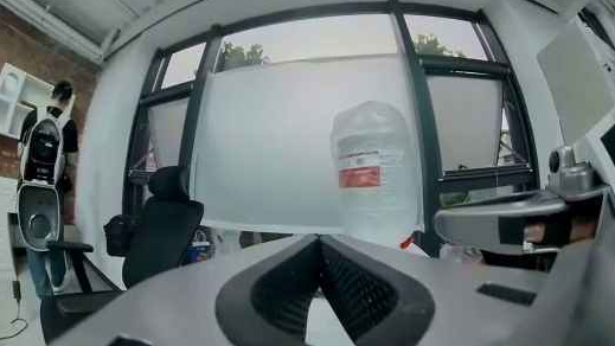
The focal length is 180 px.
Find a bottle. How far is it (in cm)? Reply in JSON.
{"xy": [373, 171], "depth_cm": 48.4}
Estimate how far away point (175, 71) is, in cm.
157.7
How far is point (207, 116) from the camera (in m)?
1.333
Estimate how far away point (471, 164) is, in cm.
103.5
